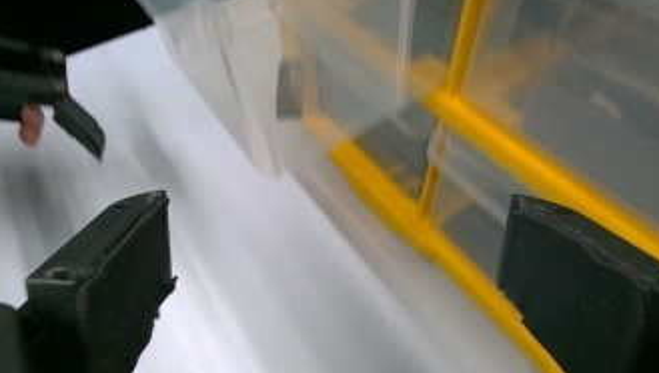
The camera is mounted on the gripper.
How far does pixel (577,109) lie from the point of view of this shot?
A: 24.6 centimetres B: 15.3 centimetres C: 39.4 centimetres
-> B
How far are pixel (653,283) and pixel (321,203) from each other?
A: 91.1 centimetres B: 25.5 centimetres C: 48.2 centimetres
-> B
Who is nearer to the camera, pixel (321,203) or pixel (653,283)?
A: pixel (653,283) B: pixel (321,203)
-> A
